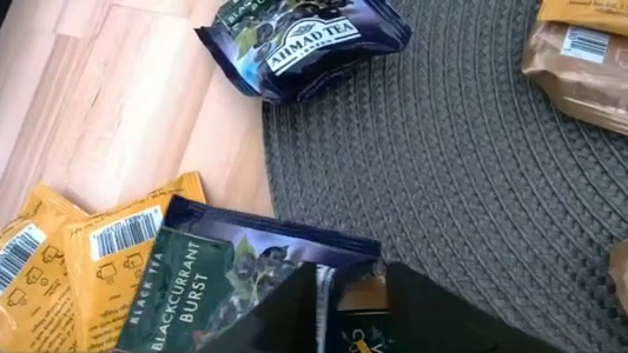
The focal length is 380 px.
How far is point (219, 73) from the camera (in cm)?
16.1
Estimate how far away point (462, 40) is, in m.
0.137
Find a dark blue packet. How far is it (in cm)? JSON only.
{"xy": [285, 45], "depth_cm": 12.8}
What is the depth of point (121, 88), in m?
0.172
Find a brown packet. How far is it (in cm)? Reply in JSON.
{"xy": [613, 78], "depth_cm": 11.3}
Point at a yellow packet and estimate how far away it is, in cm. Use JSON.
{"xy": [110, 240], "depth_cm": 14.6}
